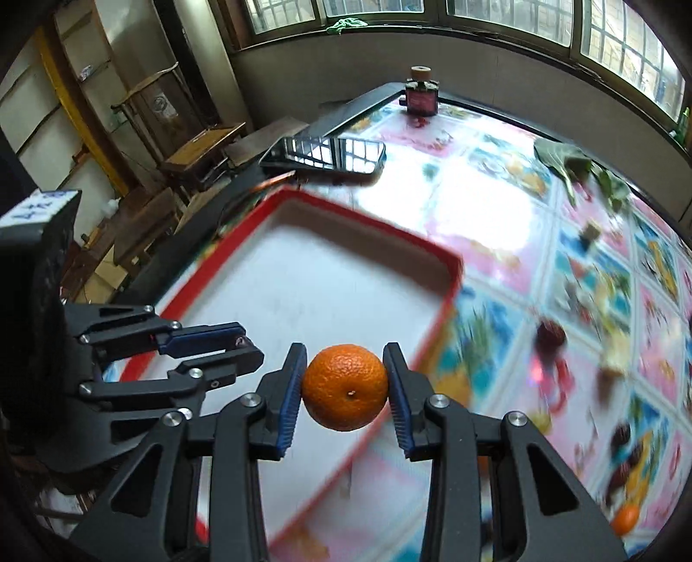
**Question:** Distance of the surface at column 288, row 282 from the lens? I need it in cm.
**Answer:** About 23.5 centimeters

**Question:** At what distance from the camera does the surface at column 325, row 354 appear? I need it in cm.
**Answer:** About 10.4 centimeters

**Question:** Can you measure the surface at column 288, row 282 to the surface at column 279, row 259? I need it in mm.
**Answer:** About 31 millimeters

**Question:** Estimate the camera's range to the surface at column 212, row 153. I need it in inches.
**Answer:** About 41.3 inches

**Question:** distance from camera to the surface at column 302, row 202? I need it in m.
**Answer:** About 0.268 meters

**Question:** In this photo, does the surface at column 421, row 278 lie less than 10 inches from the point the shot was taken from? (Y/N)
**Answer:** Y

